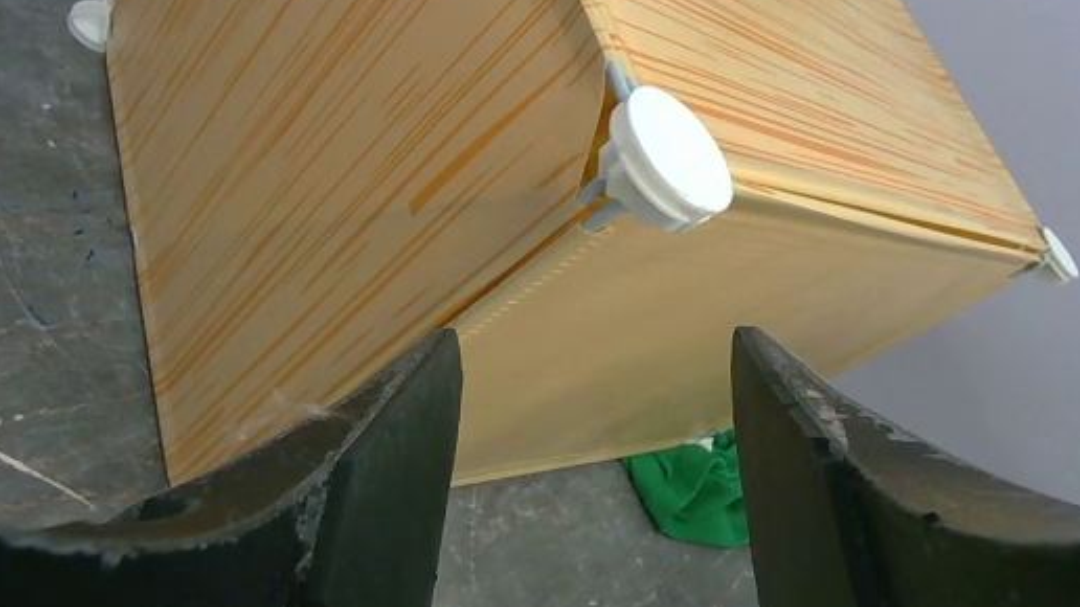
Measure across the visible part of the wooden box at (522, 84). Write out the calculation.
Physical span ~ 48.9 cm
Edges: (119, 142), (913, 29)
Span in the image = sqrt((913 - 119)**2 + (142 - 29)**2) = 802 px
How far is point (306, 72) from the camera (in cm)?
31.3
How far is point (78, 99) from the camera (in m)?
0.445
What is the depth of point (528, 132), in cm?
22.8
